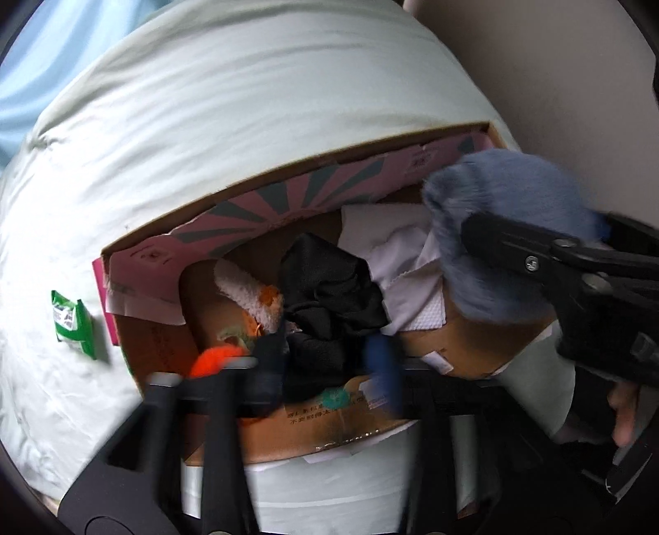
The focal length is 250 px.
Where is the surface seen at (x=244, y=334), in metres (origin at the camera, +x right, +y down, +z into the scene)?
(-0.077, 0.071, 0.221)

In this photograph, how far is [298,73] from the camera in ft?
0.994

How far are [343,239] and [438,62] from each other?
360 mm

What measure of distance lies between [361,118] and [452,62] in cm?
20.4

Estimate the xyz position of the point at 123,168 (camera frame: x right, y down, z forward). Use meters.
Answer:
(-0.311, -0.138, 0.275)

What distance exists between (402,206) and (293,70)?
0.279 metres

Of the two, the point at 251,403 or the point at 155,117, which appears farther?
the point at 155,117

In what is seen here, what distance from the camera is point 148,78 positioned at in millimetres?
273

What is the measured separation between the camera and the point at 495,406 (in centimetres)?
5.7

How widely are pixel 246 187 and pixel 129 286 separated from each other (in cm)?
12.5

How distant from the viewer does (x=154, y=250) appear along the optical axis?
0.170 meters

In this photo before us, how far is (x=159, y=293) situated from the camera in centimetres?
19.3

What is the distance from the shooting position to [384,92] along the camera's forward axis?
1.009ft

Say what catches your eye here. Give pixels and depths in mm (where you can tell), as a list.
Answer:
- blue-grey plush [507, 214]
- green packet [72, 325]
- white cloth [400, 255]: 213 mm
- open cardboard box [268, 175]: 153 mm
- crumpled black cloth [330, 288]

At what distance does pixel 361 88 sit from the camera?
306 millimetres

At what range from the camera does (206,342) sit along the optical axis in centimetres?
22.3

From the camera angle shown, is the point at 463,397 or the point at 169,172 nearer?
the point at 463,397
